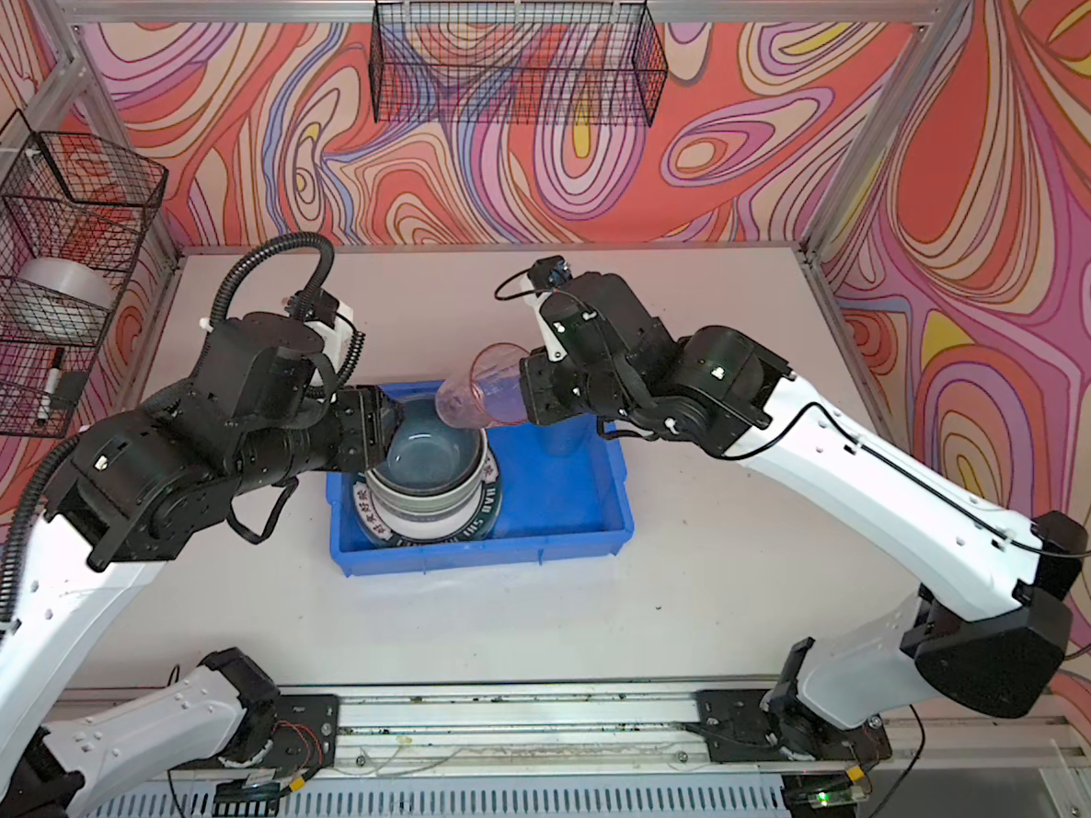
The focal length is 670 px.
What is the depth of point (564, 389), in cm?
60.0
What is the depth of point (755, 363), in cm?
47.6
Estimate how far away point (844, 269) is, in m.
1.210
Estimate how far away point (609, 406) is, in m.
0.541
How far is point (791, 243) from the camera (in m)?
1.302
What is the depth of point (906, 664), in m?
0.499
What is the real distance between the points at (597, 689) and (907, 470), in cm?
49.3
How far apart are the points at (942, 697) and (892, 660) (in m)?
0.038
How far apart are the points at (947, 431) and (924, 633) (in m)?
0.594
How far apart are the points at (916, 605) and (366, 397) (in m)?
0.454
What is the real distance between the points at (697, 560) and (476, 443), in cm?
33.4
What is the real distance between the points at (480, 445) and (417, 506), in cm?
10.6
